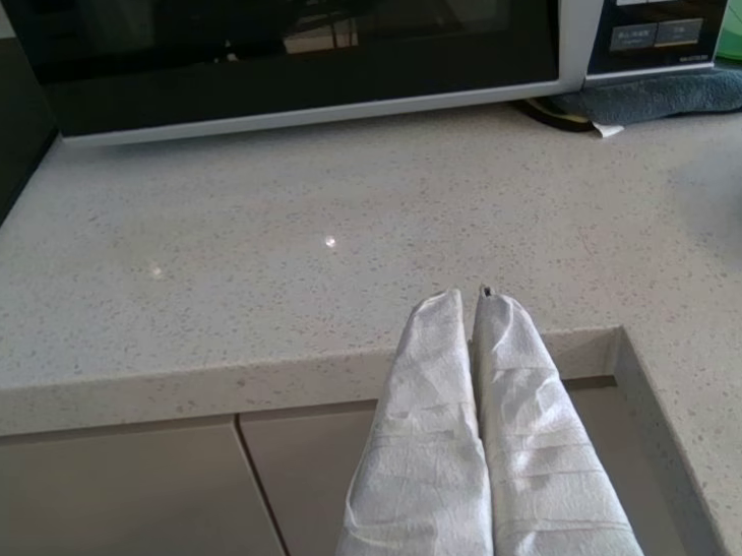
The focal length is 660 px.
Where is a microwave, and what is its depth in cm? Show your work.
Position in the image: (167, 59)
Edge pixels: (29, 63), (713, 63)
Apparent span = 713 - 29 = 684 px
Physical span ≈ 48.1 cm
Depth = focal length * physical span / apparent span = 660 * 48.1 / 684 = 46.4 cm
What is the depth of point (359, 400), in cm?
37.2
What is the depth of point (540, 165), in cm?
46.5
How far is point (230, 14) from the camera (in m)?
0.429
